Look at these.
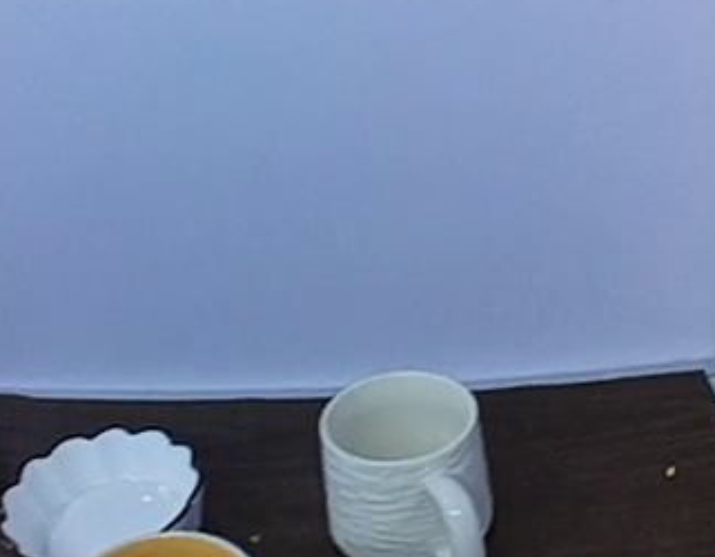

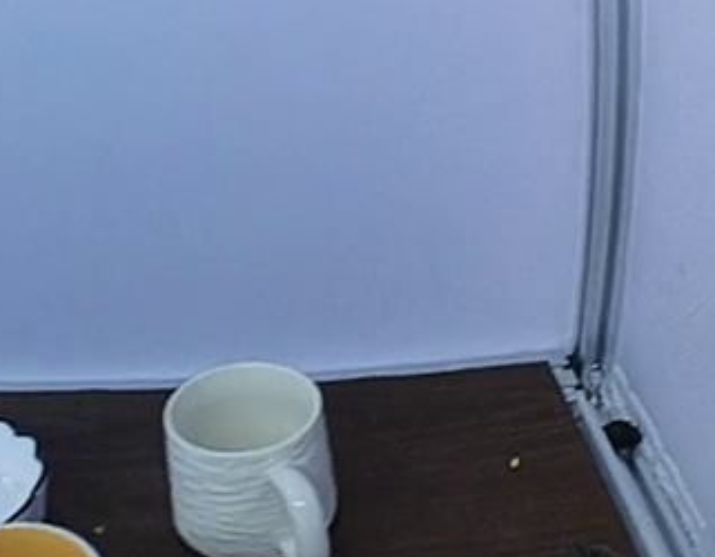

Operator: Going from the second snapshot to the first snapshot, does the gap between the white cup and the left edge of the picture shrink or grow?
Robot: grow
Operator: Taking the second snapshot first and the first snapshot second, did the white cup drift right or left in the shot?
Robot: right
